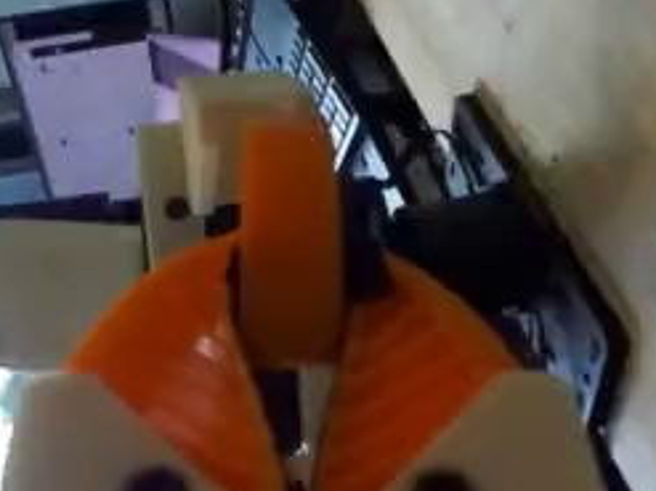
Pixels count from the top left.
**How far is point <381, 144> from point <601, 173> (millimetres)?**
It's about 294 millimetres.

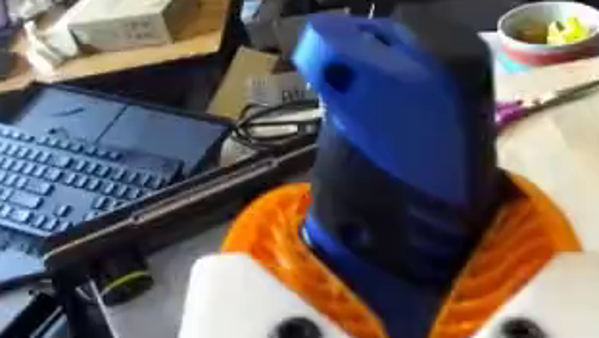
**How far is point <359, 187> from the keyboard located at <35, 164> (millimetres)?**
It's about 825 millimetres.

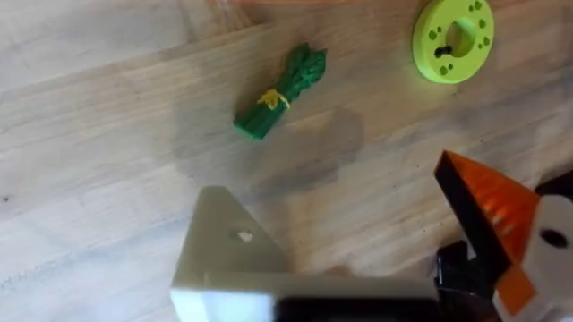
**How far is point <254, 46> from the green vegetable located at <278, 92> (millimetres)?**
It's about 47 millimetres.

